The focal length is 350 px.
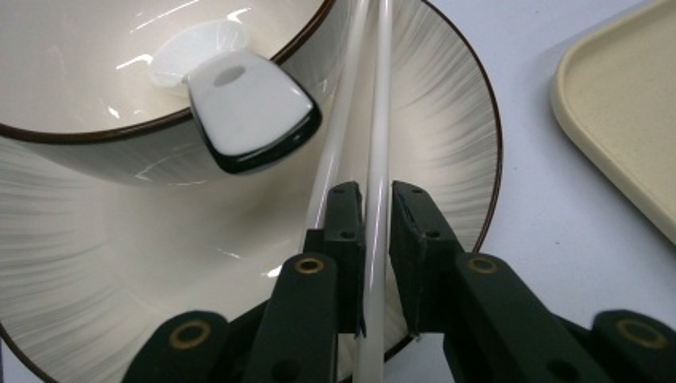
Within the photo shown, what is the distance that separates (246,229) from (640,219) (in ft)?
0.48

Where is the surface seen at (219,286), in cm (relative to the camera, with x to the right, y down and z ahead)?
(-4.3, 3.4, 12.5)

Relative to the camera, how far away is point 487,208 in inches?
4.05

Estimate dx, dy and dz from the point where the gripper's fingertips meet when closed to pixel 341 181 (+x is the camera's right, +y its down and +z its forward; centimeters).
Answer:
(-0.8, -1.2, 1.9)

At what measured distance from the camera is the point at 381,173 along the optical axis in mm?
95

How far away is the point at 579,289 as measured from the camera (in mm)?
119

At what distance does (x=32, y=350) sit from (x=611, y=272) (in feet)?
0.61

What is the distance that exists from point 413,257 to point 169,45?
13.0cm

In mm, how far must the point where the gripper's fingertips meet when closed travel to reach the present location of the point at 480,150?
44

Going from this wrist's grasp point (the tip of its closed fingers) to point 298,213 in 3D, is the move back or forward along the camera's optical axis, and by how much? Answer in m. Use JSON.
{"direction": "forward", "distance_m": 0.020}

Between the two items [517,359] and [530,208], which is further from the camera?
[530,208]

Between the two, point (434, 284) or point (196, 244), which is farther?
point (196, 244)

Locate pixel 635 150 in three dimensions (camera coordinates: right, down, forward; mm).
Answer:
(117, -16, 135)

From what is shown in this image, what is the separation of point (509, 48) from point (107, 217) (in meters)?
0.19

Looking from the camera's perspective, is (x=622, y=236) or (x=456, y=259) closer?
(x=456, y=259)

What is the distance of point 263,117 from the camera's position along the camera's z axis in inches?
2.08

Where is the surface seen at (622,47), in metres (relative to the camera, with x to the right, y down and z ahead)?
(0.127, -0.064, 0.153)

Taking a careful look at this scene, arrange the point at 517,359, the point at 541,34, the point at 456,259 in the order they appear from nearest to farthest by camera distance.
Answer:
the point at 517,359
the point at 456,259
the point at 541,34

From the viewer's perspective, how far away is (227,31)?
141 millimetres

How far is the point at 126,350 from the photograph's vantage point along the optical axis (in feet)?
0.35

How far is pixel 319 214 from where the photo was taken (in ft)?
0.30

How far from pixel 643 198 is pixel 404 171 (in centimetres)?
8.4

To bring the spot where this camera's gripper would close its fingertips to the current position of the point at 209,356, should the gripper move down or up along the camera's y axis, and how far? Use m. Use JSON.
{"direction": "down", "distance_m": 0.016}

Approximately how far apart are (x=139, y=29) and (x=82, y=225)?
80 mm

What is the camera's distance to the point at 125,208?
0.14 m

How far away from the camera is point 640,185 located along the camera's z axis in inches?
4.80

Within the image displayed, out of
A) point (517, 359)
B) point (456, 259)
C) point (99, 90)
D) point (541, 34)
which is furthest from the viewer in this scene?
point (541, 34)
